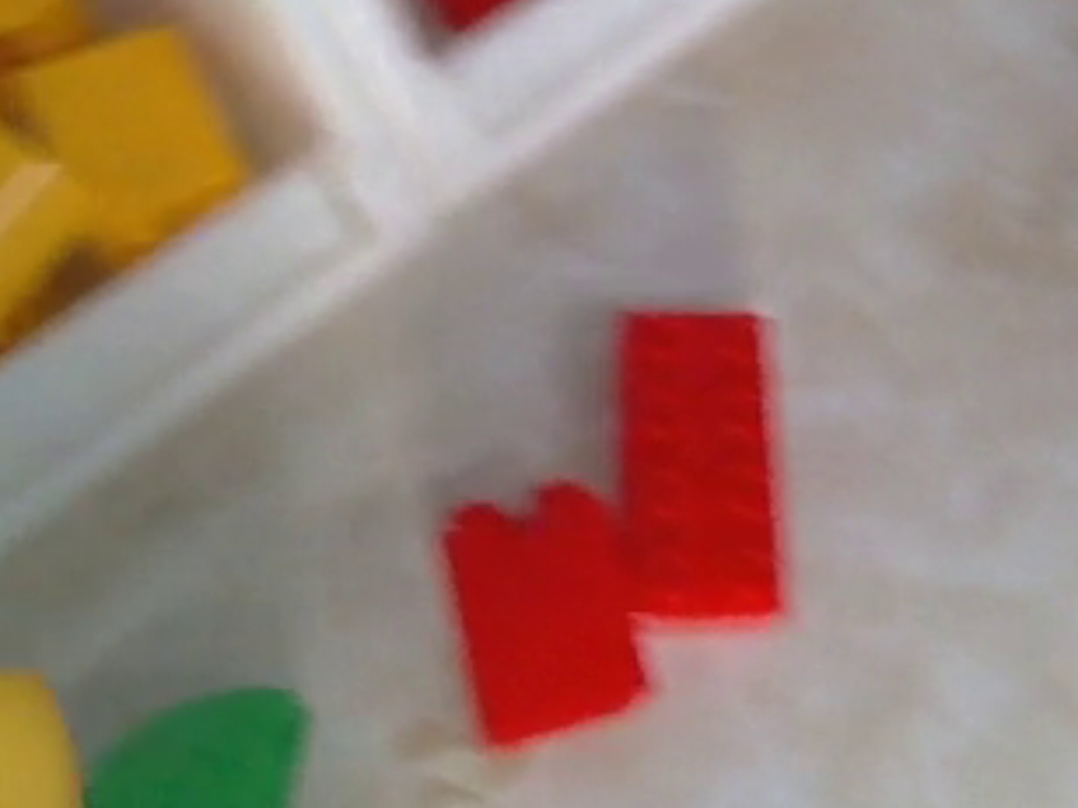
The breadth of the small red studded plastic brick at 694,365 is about 1.2 inches.
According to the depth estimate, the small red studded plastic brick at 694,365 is 11.1 inches from the camera.
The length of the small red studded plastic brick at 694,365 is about 2.4 inches.
